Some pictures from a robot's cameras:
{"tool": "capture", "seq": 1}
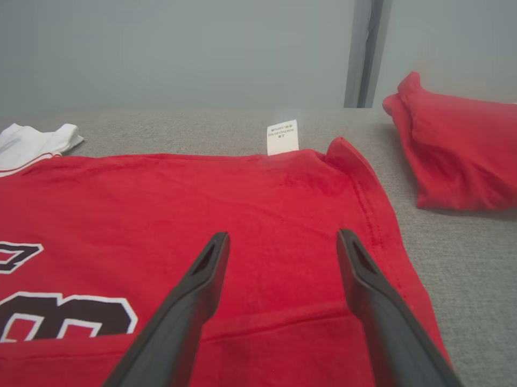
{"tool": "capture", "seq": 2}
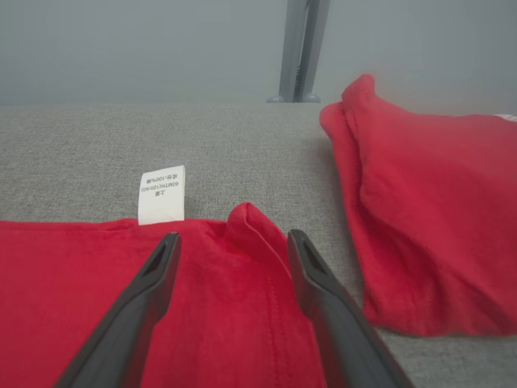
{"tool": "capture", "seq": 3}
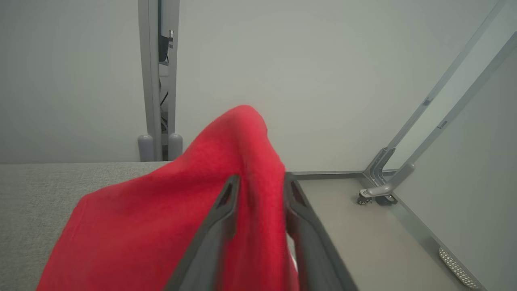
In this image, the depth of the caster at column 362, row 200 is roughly 0.954 meters.
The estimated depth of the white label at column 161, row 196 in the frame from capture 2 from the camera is 0.136 meters.
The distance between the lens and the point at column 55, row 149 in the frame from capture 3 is 0.492 meters.
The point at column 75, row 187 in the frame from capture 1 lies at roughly 0.212 meters from the camera.
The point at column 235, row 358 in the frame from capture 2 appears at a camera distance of 0.101 meters.
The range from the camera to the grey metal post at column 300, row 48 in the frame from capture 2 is 0.535 meters.
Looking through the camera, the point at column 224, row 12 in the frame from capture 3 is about 0.420 meters away.
